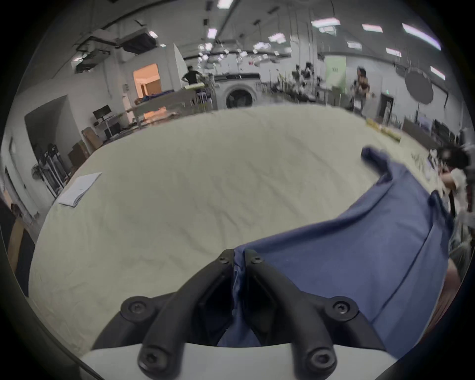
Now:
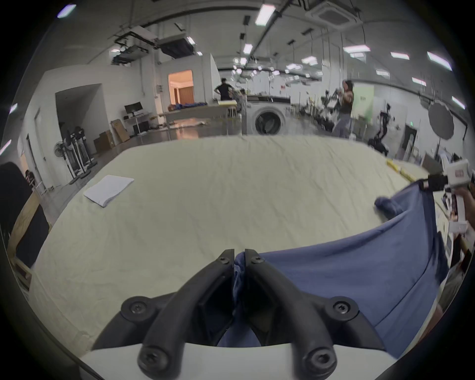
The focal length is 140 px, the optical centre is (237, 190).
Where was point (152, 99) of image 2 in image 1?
[119, 99]
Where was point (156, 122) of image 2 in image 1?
[126, 120]
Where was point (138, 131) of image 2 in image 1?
[110, 134]
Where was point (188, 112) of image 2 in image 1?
[156, 102]
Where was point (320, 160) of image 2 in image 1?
[297, 121]
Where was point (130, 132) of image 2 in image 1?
[102, 138]
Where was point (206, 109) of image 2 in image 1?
[174, 96]
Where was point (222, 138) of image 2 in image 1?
[191, 117]
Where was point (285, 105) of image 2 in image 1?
[255, 80]
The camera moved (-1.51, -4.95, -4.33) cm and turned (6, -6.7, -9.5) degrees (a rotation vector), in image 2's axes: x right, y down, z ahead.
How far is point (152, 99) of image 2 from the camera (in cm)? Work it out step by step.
Match in image 1: (119, 99)
Lens distortion: too large to triangulate
Depth ≈ 432.7 cm
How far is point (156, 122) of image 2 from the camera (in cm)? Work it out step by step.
Match in image 1: (126, 120)
Lens distortion: too large to triangulate
Depth ≈ 489.6 cm
